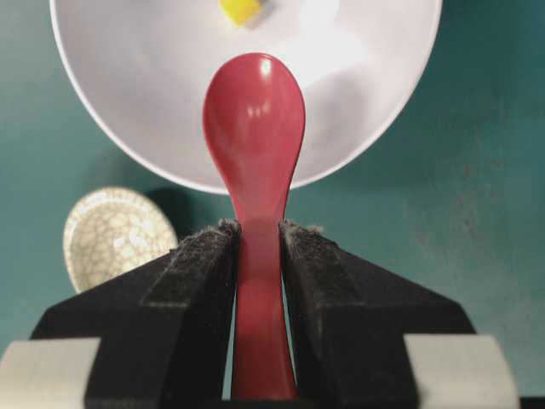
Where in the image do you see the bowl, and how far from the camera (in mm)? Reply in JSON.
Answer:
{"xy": [128, 110], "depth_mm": 241}

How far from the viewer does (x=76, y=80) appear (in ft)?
0.748

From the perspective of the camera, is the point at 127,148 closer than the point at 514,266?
Yes

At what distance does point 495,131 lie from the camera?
26.9 cm

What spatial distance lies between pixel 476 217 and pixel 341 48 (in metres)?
0.110

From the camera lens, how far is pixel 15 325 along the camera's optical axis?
0.342 metres

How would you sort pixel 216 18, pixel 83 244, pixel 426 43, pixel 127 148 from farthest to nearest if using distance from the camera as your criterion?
pixel 83 244 > pixel 216 18 > pixel 127 148 > pixel 426 43

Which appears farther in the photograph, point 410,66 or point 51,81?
point 51,81

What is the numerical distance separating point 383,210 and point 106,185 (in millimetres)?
153

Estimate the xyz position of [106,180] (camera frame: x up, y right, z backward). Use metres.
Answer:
(0.018, -0.090, -0.308)

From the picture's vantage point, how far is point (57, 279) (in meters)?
0.329

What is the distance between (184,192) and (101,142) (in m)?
0.053

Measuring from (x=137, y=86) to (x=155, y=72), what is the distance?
13 mm

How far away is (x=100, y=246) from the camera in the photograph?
0.998ft

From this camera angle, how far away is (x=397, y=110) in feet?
0.681

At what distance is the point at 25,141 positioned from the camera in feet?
1.016

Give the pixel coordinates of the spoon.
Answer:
[255, 137]

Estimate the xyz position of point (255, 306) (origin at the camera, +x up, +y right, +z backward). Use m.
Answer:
(-0.026, -0.004, -0.152)

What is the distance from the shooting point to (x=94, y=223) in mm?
293
